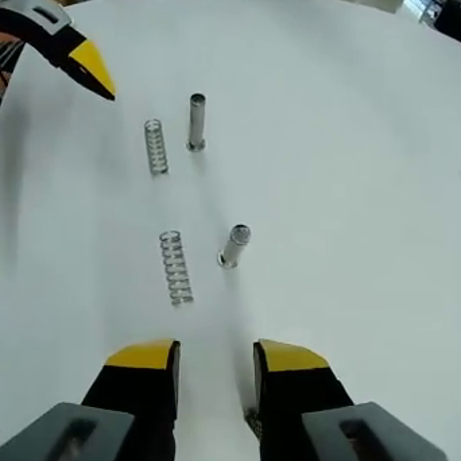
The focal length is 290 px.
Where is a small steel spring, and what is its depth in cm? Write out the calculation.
Location: (171, 240)
Edge pixels: (168, 231), (182, 302)
Apparent size = sqrt((182 - 168)**2 + (302 - 231)**2) = 72 px
Real size ~ 5.6 cm
Depth = focal length * real size / apparent size = 290 * 5.6 / 72 = 22.6 cm
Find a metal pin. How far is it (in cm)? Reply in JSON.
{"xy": [240, 233], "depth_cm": 16.0}
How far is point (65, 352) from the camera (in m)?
0.177
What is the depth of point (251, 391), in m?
0.176
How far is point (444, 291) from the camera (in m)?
0.214
